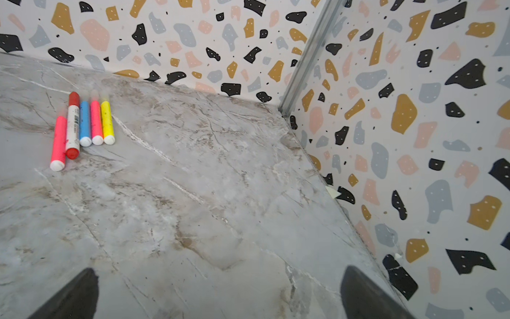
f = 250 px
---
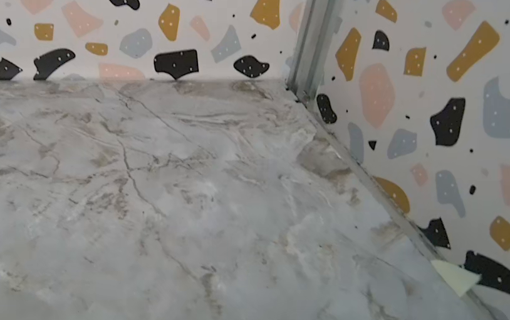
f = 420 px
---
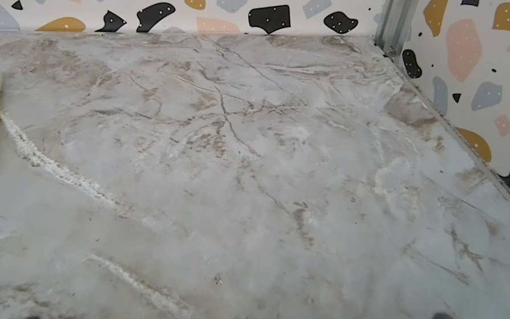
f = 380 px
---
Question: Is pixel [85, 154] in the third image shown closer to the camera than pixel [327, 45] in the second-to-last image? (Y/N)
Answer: Y

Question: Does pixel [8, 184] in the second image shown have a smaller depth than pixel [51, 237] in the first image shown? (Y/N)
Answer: N

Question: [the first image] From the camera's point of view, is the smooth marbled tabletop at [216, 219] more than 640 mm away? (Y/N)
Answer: N

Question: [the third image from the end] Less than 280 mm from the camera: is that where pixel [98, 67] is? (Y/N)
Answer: N

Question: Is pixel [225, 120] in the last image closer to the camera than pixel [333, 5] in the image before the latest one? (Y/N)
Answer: Y

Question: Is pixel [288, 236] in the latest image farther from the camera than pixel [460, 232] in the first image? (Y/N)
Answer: N

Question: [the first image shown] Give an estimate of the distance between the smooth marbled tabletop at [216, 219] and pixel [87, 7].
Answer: 471 mm

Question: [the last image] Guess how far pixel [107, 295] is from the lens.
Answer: 213 mm

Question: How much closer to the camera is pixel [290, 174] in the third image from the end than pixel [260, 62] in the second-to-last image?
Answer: 86 mm

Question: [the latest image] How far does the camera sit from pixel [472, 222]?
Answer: 282 mm

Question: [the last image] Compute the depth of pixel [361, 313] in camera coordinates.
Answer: 224 mm

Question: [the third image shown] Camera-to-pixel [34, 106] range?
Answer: 315 mm

